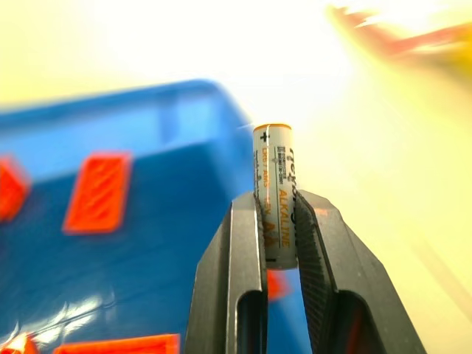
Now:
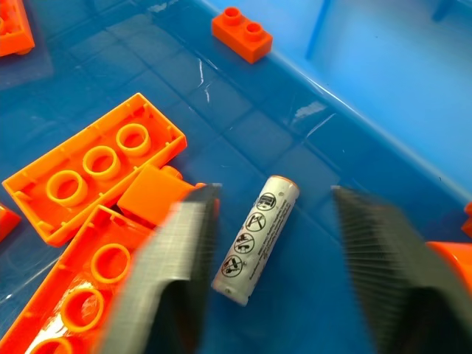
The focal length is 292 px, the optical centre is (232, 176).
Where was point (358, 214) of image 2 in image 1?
on the gripper
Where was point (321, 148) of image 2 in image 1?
out of view
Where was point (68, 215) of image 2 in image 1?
out of view
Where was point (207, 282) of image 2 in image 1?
on the gripper
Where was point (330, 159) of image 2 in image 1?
out of view
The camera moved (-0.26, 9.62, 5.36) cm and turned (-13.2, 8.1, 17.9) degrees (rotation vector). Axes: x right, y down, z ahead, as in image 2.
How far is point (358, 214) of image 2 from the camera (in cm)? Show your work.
Same point in image 1: it moves with the camera, so can't triangulate
Depth by eye ≈ 8.1 cm
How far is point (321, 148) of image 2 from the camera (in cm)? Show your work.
Same point in image 1: out of view, so can't triangulate
Depth by eye ≈ 14.3 cm
